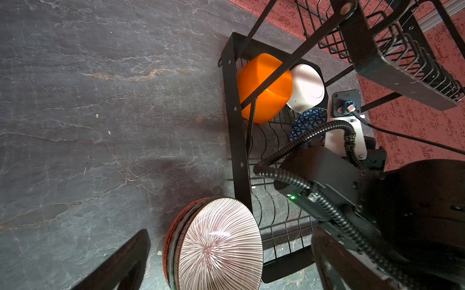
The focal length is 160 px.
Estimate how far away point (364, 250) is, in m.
0.146
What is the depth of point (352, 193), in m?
0.151
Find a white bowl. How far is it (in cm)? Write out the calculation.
Pixel: (307, 96)
Opposite edges: (304, 110), (309, 65)
Apparent size = sqrt((309 - 304)**2 + (110 - 65)**2) = 45 px
True size ~ 10.8 cm
Depth = focal length * true size / apparent size = 160 * 10.8 / 45 = 38.4 cm
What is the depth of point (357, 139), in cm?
22.4
